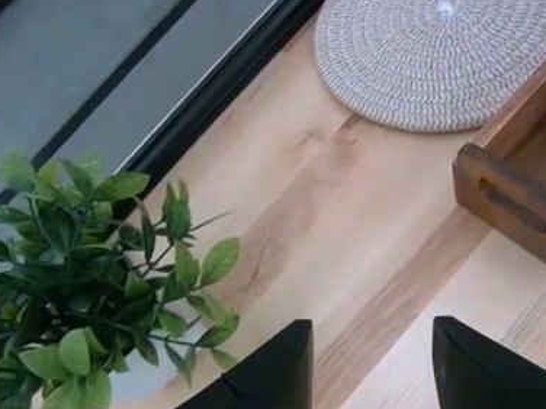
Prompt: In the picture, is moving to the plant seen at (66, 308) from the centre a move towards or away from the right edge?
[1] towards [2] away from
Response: 2

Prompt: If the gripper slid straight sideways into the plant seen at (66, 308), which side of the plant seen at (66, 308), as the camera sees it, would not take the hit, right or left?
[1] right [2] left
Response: 2

